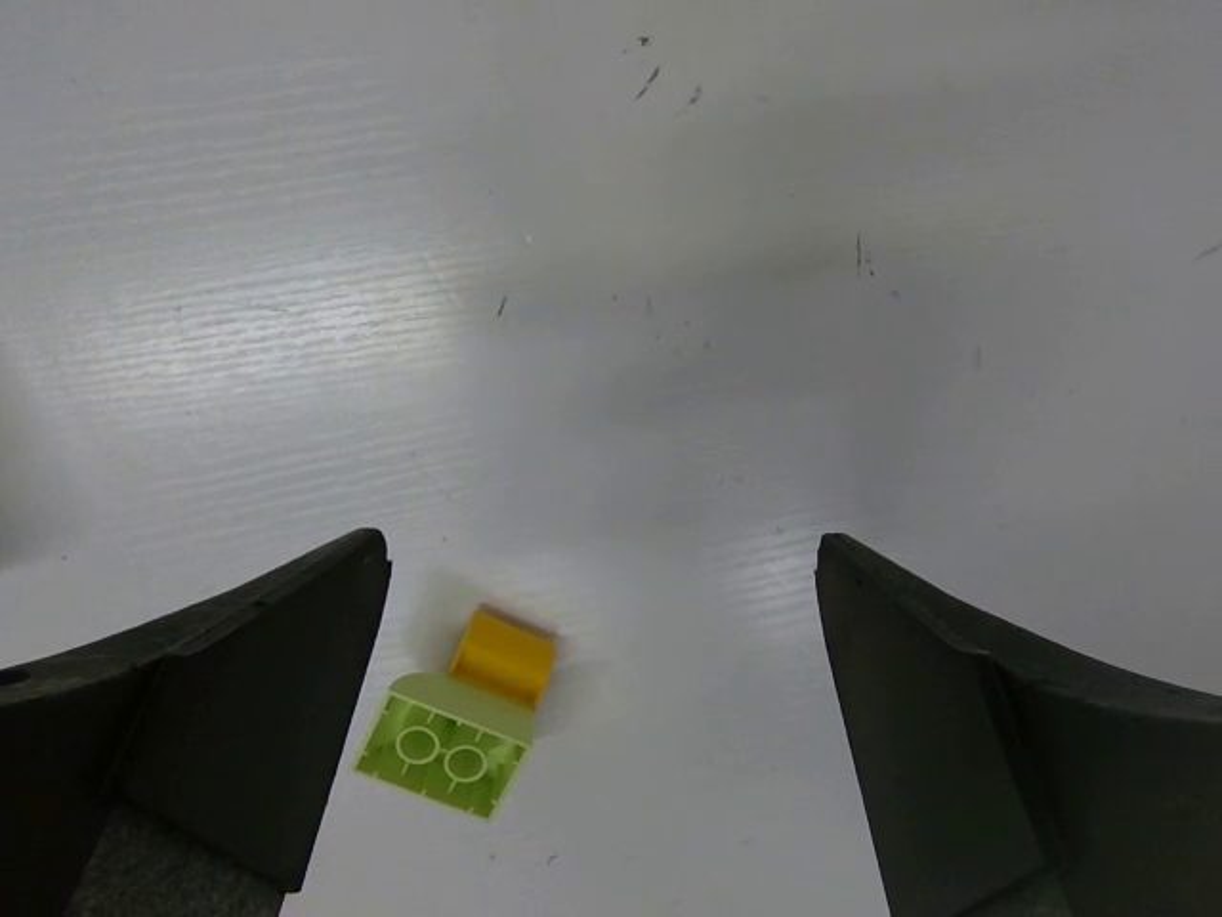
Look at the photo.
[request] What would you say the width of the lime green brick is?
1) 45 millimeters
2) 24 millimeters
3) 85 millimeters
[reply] 1) 45 millimeters
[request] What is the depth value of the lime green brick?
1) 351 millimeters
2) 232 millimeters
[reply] 2) 232 millimeters
